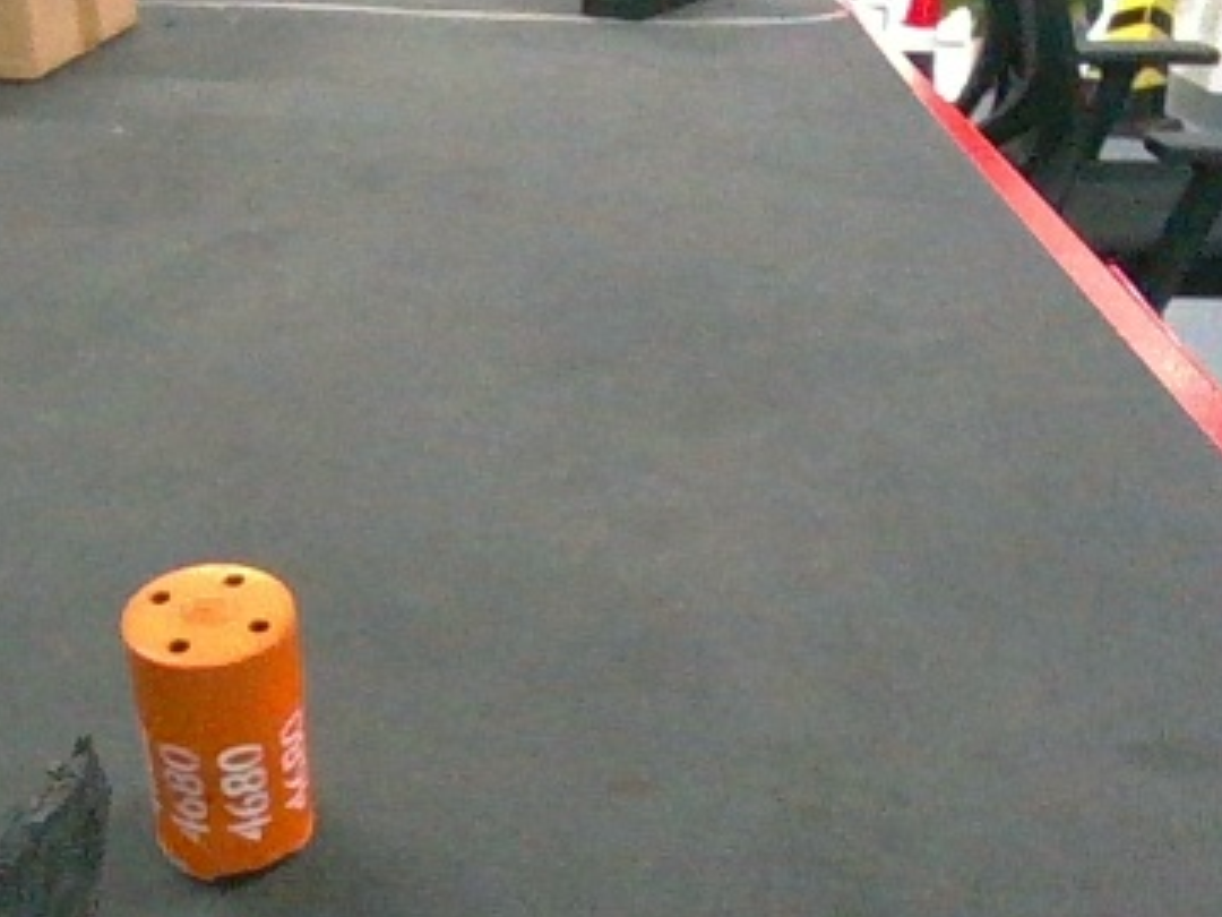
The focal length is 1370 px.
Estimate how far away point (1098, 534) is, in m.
0.560
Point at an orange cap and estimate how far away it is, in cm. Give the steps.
Location: (212, 630)
Endpoints: (204, 564), (231, 875)
Size in pixels = √((231 − 204)² + (875 − 564)²) = 312 px
Actual size ≈ 8.7 cm
Depth = focal length × actual size / size in pixels = 1370 × 8.7 / 312 = 38.2 cm
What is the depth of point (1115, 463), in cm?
61.7
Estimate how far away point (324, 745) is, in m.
0.432
